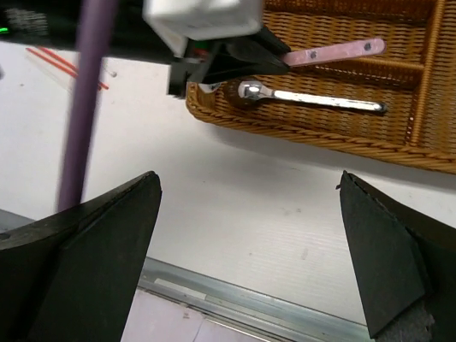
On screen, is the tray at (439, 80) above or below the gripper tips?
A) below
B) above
B) above
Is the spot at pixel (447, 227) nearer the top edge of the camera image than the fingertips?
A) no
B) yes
A) no
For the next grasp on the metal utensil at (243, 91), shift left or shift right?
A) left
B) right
A) left
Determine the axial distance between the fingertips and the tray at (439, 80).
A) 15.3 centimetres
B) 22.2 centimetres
B) 22.2 centimetres
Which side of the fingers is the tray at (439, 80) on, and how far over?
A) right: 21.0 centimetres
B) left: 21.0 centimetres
A) right: 21.0 centimetres
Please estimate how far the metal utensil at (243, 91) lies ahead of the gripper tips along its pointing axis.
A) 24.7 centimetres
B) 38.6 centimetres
A) 24.7 centimetres
